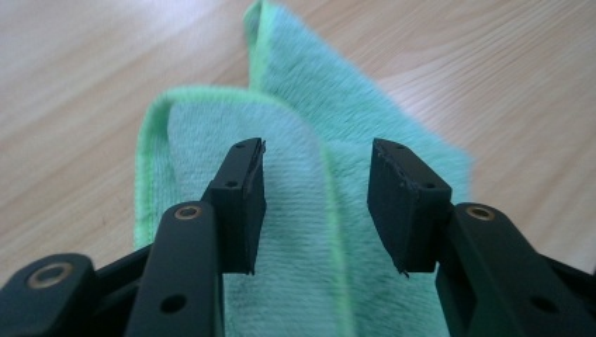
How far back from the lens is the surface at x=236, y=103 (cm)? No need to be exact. It's about 13 cm away.
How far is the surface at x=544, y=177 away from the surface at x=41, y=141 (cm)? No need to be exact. I'd say 26 cm.
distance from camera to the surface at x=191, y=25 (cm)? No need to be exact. I'd say 19 cm.
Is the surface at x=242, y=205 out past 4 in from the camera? No.
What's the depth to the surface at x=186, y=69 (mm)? Around 180 mm.
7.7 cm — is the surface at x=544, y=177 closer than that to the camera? No.
